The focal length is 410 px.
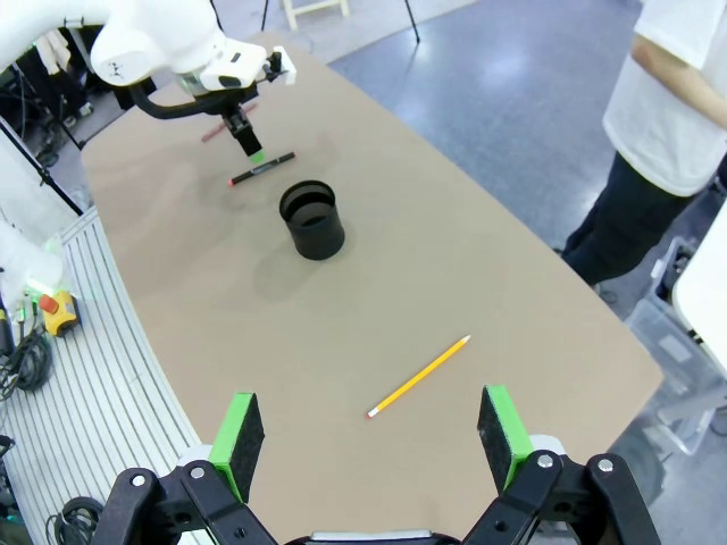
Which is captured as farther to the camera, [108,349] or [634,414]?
[108,349]

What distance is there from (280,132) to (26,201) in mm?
928

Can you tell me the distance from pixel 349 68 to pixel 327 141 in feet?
5.877

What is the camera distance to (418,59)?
2212 millimetres

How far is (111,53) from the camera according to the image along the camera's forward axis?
1.264 ft

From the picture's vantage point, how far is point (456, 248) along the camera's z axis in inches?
24.67

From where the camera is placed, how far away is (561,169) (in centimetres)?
179.9

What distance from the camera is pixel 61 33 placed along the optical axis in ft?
4.049

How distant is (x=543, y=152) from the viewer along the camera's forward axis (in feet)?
6.065

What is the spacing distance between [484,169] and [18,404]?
198.0 cm

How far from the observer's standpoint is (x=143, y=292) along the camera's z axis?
0.653 m

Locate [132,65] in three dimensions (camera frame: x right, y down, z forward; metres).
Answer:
(-0.293, -0.275, 0.410)

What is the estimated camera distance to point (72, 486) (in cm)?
63.8

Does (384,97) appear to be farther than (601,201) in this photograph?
Yes

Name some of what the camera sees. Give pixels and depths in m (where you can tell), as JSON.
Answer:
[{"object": "black pen", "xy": [262, 168], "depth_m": 0.728}, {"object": "pencil", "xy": [418, 376], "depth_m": 0.545}, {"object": "holder", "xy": [312, 220]}]

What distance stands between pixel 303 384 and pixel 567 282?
423mm

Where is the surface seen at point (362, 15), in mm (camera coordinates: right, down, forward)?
(-11, -1892, 2483)

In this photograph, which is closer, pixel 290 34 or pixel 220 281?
pixel 220 281
